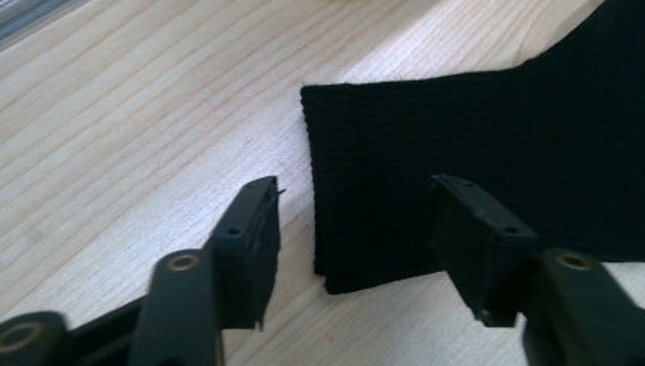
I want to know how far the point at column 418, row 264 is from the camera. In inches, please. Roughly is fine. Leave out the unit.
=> 5
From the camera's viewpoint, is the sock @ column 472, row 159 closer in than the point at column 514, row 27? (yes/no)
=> yes
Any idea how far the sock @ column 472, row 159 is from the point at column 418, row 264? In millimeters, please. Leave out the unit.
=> 43
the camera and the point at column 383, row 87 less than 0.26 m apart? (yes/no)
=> yes
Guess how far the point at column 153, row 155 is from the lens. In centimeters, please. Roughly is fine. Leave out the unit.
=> 13
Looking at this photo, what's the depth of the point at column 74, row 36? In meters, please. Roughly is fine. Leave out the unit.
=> 0.14
